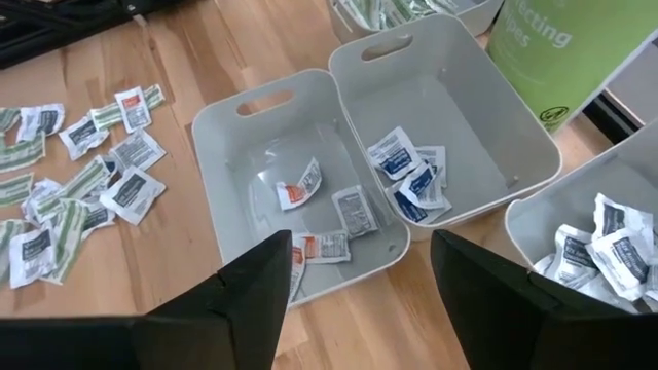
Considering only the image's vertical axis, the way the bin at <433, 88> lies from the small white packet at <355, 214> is up.
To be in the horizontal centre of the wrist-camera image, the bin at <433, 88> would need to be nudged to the left.
